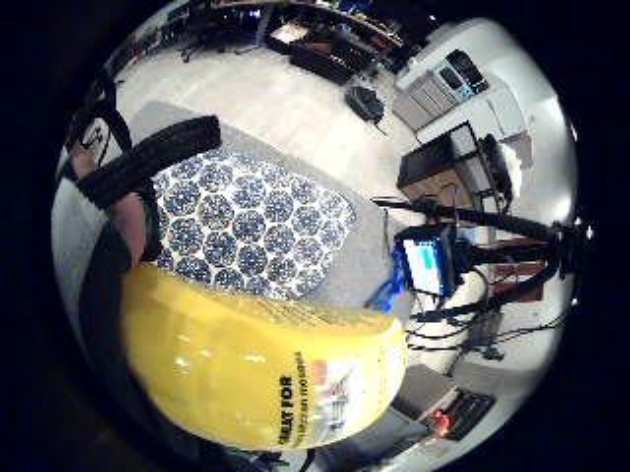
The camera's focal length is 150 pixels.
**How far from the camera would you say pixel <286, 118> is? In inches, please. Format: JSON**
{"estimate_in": 33.3}

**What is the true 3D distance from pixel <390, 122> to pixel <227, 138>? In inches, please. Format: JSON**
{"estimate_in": 69.9}

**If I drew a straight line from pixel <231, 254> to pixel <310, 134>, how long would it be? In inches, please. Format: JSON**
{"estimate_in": 39.1}

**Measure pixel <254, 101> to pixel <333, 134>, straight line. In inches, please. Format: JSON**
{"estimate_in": 24.6}

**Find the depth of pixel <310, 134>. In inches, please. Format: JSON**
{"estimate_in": 35.3}

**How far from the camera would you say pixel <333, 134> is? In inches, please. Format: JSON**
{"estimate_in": 38.2}

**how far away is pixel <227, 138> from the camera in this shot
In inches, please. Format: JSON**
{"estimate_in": 7.4}

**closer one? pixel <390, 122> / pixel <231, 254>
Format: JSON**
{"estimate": "pixel <231, 254>"}

